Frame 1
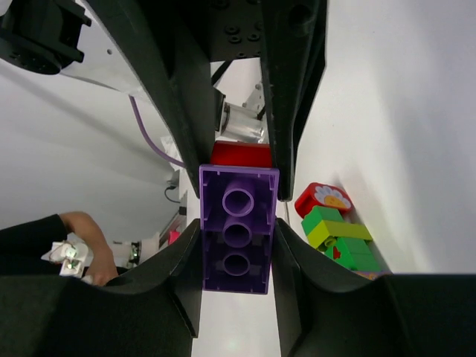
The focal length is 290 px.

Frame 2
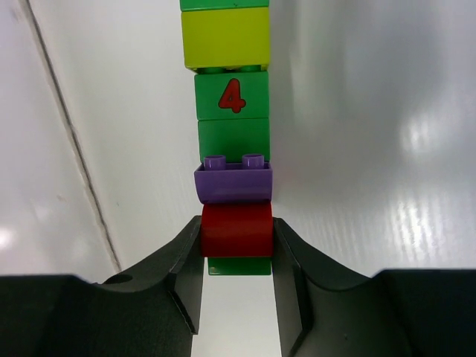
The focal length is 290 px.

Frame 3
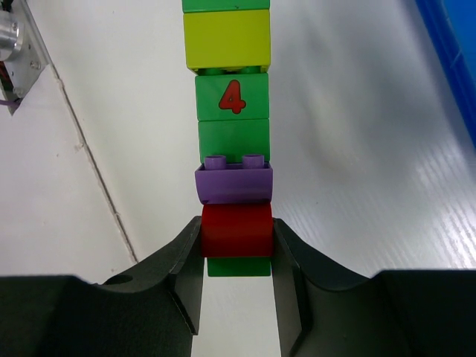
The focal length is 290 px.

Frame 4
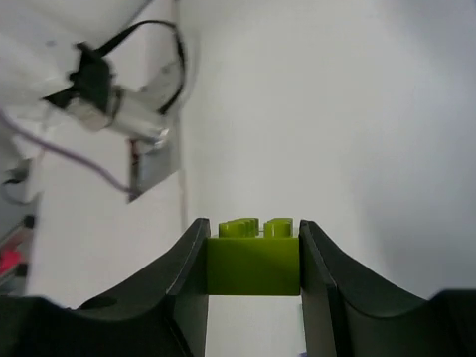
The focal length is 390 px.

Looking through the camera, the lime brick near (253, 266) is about 12.7cm away.
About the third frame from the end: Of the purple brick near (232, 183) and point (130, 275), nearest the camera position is point (130, 275).
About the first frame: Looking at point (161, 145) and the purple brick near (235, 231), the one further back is point (161, 145).
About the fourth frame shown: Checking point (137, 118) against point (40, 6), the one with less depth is point (137, 118).
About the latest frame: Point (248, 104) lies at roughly 46.5cm from the camera.
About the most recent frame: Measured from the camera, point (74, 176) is 80.2cm away.
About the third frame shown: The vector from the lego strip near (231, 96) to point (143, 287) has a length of 8.4cm.
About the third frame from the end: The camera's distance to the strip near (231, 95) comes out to 12.3cm.
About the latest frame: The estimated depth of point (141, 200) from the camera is 57.8cm.
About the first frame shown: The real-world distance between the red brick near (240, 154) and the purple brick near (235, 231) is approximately 3.6cm.
